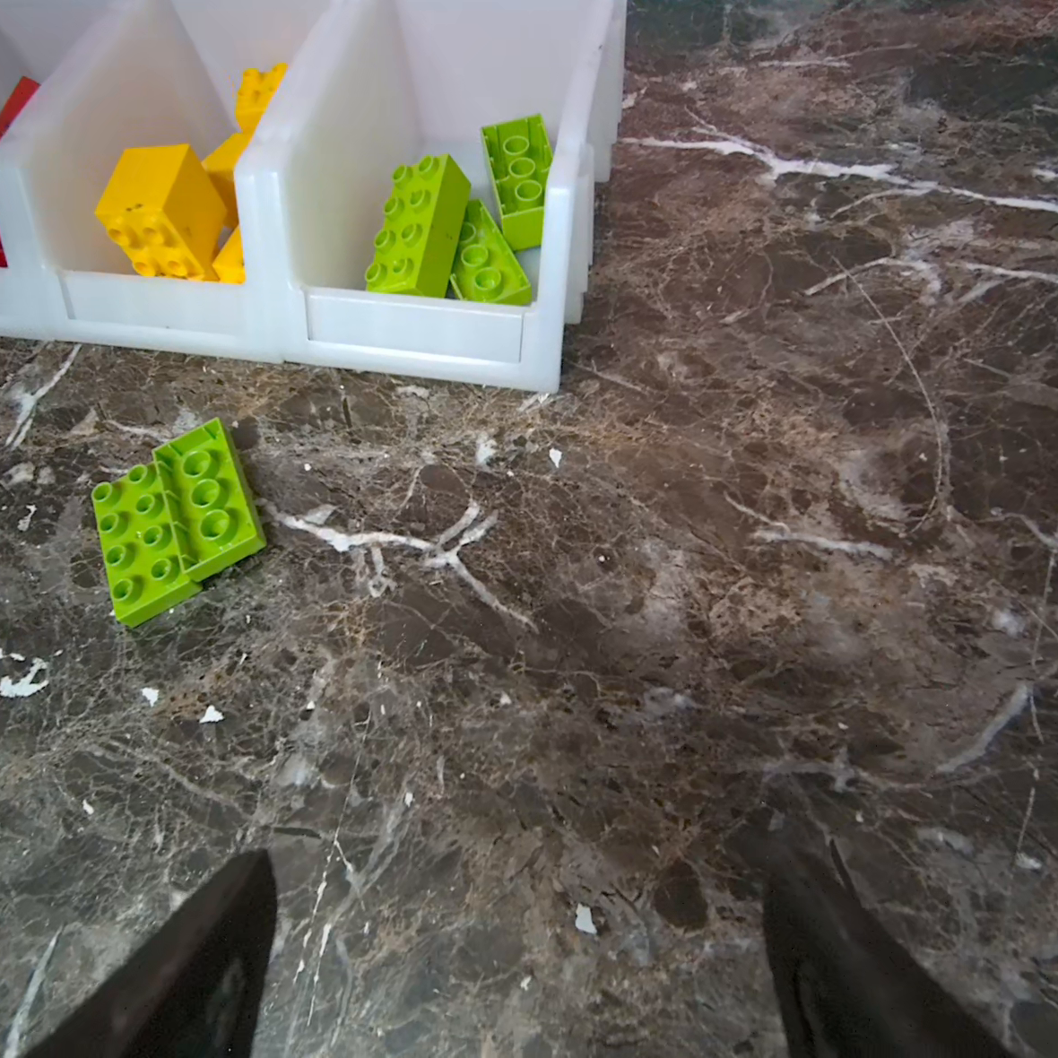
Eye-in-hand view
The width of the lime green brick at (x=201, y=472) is 1.3 inches.
